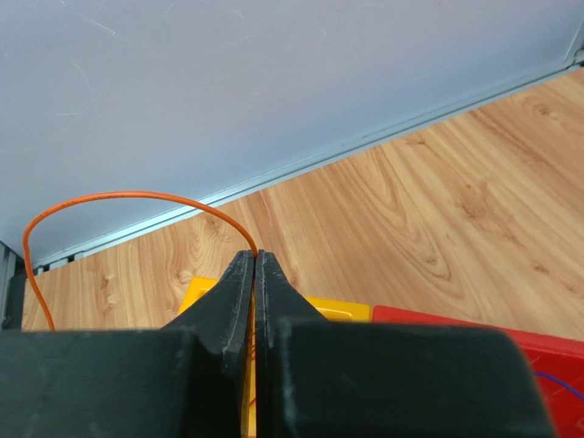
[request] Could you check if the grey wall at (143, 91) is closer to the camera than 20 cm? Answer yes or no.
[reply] no
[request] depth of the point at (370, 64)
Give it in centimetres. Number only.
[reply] 41.3
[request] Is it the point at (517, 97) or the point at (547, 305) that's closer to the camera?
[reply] point at (547, 305)
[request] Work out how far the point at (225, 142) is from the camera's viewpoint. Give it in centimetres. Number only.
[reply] 42.2
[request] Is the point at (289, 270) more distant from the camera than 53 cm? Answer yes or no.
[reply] no
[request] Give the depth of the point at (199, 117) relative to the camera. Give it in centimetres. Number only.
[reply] 38.9
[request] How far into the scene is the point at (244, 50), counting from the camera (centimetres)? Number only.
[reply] 35.4
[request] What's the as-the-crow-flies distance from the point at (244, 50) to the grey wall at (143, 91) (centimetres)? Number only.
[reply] 10.0
